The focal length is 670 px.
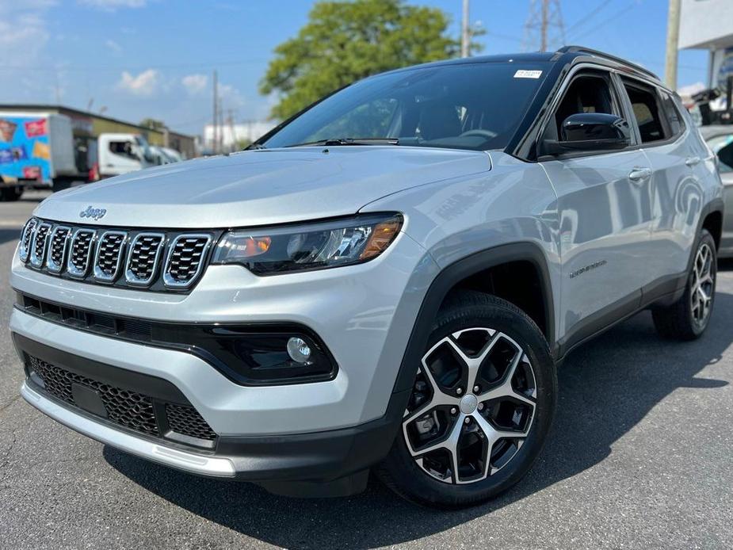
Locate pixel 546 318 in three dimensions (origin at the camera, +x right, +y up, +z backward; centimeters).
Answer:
(74, -18, -276)

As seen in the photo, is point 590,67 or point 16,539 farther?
point 590,67

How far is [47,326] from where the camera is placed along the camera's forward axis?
234 centimetres

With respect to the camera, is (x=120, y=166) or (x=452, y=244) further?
(x=120, y=166)

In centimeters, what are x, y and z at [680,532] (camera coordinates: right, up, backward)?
(109, -90, -233)

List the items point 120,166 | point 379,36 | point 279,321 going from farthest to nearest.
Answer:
point 379,36
point 120,166
point 279,321

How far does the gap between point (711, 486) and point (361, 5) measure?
35.8 meters

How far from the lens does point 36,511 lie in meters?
2.48

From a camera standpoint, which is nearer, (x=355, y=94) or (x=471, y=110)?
(x=471, y=110)

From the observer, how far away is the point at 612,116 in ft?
9.21

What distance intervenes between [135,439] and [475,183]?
1456 mm

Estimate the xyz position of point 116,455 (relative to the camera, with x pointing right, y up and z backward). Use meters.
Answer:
(-1.10, -0.79, -2.94)

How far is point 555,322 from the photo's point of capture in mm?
2822

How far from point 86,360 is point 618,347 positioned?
3.61m

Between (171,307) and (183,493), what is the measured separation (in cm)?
101

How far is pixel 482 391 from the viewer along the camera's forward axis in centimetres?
243

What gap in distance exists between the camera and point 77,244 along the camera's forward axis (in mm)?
2279

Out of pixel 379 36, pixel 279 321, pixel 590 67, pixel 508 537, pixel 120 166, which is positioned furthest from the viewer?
pixel 379 36

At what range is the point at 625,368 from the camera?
4.13 meters

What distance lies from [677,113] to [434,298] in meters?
3.26

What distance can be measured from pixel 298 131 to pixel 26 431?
203cm

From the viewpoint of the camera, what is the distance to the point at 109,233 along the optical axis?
2.16 meters

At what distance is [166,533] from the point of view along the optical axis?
91.8 inches
